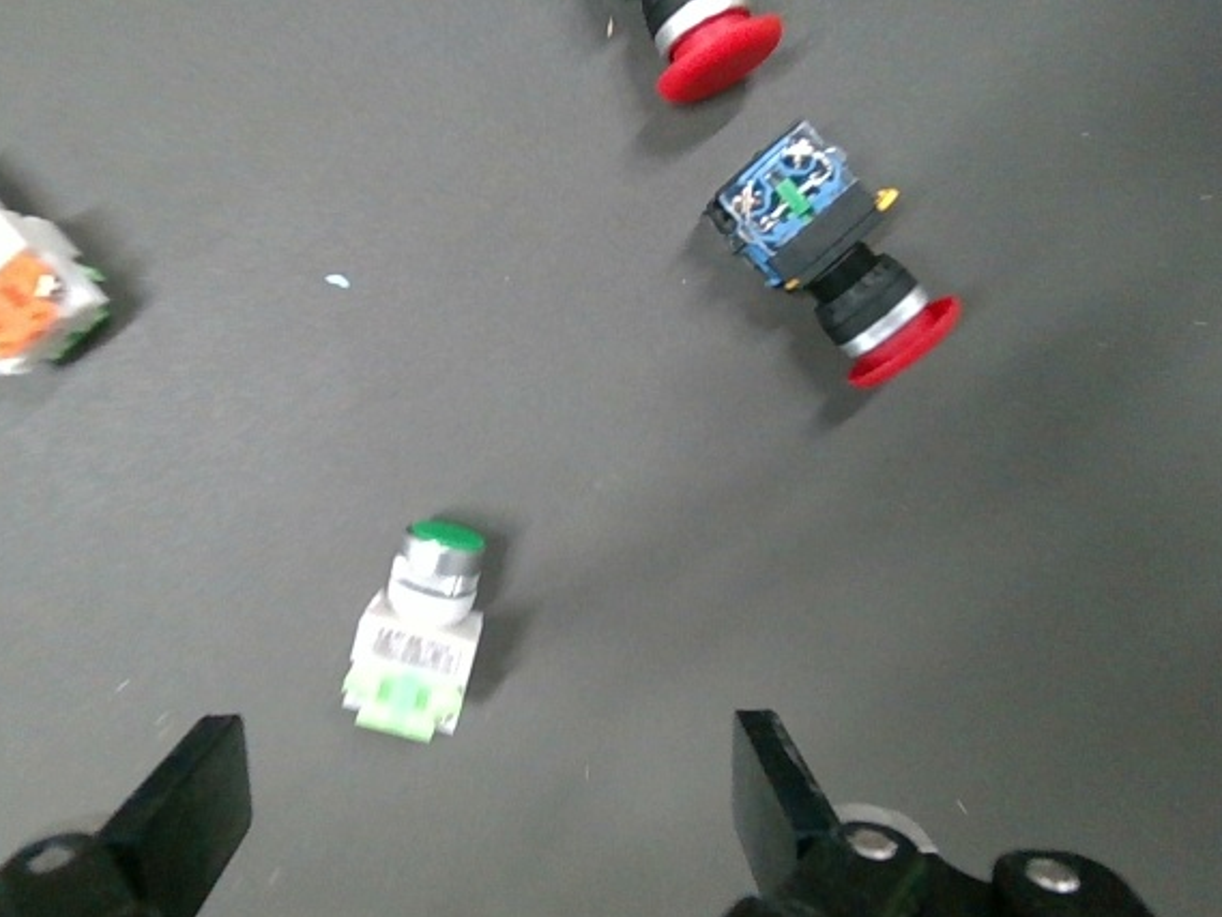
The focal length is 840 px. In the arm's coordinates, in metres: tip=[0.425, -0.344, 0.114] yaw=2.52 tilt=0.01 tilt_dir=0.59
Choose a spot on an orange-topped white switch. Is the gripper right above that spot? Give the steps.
Orange-topped white switch: at (3, 282)
Where the gripper would land: (517, 601)
Offset right in the image ≈ -0.146 m
Offset up in the image ≈ 0.106 m
Image right, in the arm's axes = (cos(yaw), sin(yaw)) = (cos(2.52), sin(2.52)) = (-0.813, 0.582)
Image up, in the arm's axes = (-sin(yaw), cos(yaw)) = (-0.582, -0.813)
Move = offset right × image right + offset up × image up = -0.146 × (-0.813, 0.582) + 0.106 × (-0.582, -0.813) = (0.057, -0.171) m
Target = tip + move = (0.425, -0.344) + (0.057, -0.171) = (0.482, -0.515) m
Length of the move = √(0.057² + (-0.171)²) = 0.180 m
Lined up (within 0.02 m)? 0.180 ≥ 0.02, so no
